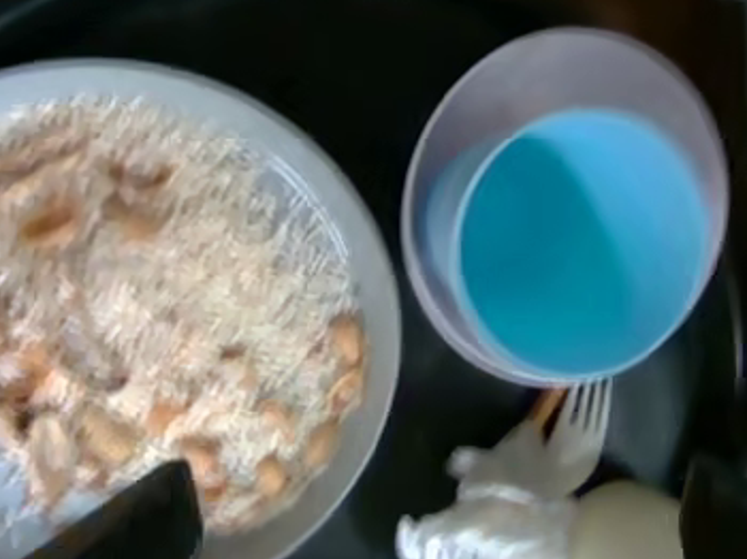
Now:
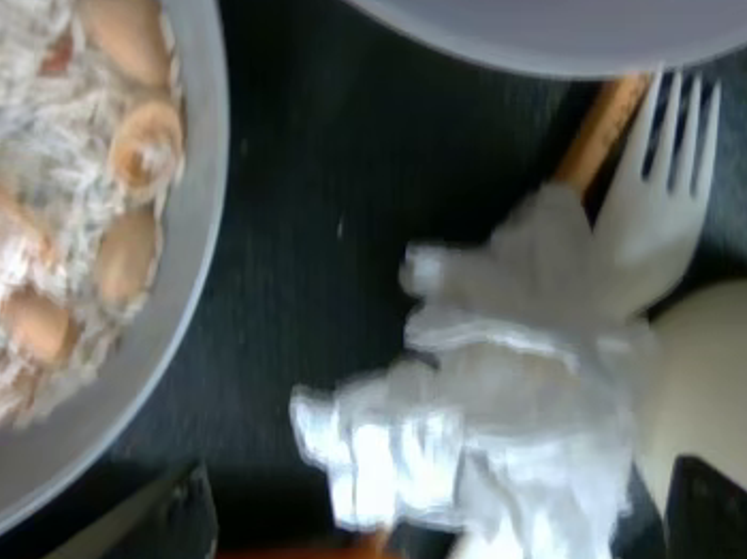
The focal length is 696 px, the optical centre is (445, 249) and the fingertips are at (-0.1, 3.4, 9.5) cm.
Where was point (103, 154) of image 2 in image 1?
[322, 394]
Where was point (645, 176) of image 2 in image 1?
[572, 421]
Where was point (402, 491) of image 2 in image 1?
out of view
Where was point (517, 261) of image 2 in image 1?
[508, 459]
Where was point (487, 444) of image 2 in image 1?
[494, 546]
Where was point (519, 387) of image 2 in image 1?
[511, 518]
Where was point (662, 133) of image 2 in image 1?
[581, 401]
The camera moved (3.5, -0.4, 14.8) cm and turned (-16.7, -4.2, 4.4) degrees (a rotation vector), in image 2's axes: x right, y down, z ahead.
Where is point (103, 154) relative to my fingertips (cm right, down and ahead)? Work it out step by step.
Match in image 1: (322, 394)
Lens distortion: small
With the camera's turn undone = (322, 394) rotated by (16.7, 4.2, -4.4) degrees = (380, 195)
Disparity in x = 380 − 103 = 277 px
Pixels from centre = 380 − 445 = -65 px
Depth = (focal length × move right − pixels from centre × move ahead) ÷ disparity = (696 × 3.5 − (-65) × 14.8) ÷ 277 = (2436 − (-962)) ÷ 277 = 3398 ÷ 277 = 12.3 cm
Right of the camera = (x − centre x) × depth ÷ focal length = (103 − 445) × 12.3 ÷ 696 = -6.0 cm
Down from the camera = (y − centre y) × depth ÷ focal length = (154 − 249) × 12.3 ÷ 696 = -1.7 cm
From the fingertips = (right, down, depth) − fingertips = (-6.0, -1.7, 12.3) − (-0.1, 3.4, 9.5) = (-5.9, -5.1, 2.8) cm
If I closed now, would that point be between the fingertips? no
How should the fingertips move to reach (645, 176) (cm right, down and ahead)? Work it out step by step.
Match in image 1: (572, 421)
Lens distortion: small
With the camera's turn undone = (572, 421) rotated by (16.7, 4.2, -4.4) degrees = (627, 204)
Disparity in y = 204 − 176 = 28 px
Pixels from centre = 204 − 249 = -45 px
Depth = (focal length × move down − pixels from centre × move ahead) ÷ disparity = (696 × (-0.4) − (-45) × 14.8) ÷ 28 = (-278.4 − (-666)) ÷ 28 = 387.6 ÷ 28 = 13.8 cm
Right of the camera = (x − centre x) × depth ÷ focal length = (645 − 445) × 13.8 ÷ 696 = 4.0 cm
Down from the camera = (y − centre y) × depth ÷ focal length = (176 − 249) × 13.8 ÷ 696 = -1.4 cm
From the fingertips = (right, down, depth) − fingertips = (4.0, -1.4, 13.8) − (-0.1, 3.4, 9.5) = (4.1, -4.8, 4.3) cm
If I closed now, would that point be between the fingertips? no
